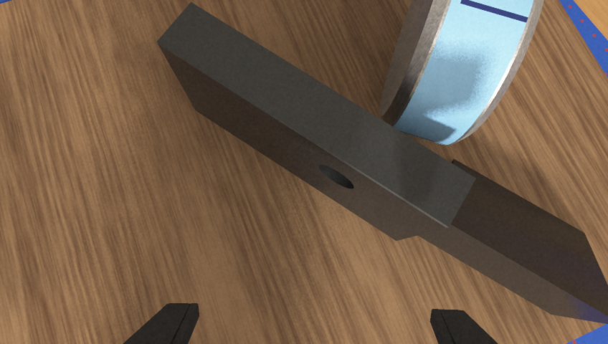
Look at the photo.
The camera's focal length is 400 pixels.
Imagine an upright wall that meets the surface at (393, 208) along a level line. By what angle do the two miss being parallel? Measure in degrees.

0

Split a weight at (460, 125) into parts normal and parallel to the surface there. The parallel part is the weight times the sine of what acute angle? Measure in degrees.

78

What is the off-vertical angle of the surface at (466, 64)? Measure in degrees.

44

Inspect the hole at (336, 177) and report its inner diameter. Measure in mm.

16

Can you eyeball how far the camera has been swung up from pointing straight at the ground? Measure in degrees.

14

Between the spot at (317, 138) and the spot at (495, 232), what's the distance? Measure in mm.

85

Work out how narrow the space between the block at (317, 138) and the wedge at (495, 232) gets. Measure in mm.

5

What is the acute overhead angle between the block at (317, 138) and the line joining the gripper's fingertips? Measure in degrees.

32

